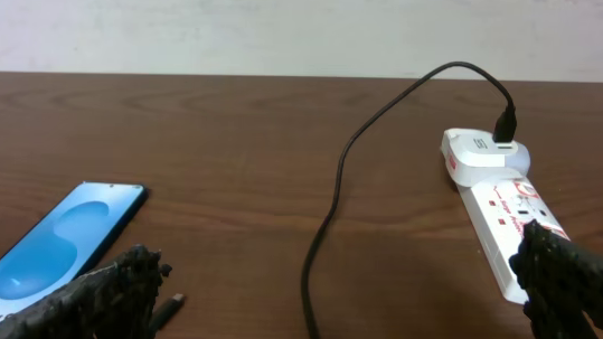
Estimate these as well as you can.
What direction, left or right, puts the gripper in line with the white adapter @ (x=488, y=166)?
Right, as far as I can tell.
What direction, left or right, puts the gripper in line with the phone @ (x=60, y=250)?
Left, as far as I can tell.
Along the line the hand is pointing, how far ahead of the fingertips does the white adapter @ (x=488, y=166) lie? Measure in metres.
I'd say 0.223 metres.
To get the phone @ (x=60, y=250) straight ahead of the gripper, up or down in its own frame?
In gripper coordinates, pointing straight at the phone @ (x=60, y=250) requires the gripper to move down.
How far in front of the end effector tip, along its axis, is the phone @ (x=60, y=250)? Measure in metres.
It's 0.156 metres.
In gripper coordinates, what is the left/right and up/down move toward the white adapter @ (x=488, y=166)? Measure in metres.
It's 0.150 metres right and 0.091 metres down in the gripper's frame.
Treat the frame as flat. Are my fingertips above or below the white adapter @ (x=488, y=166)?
The fingertips appear below the white adapter @ (x=488, y=166) in the frame.
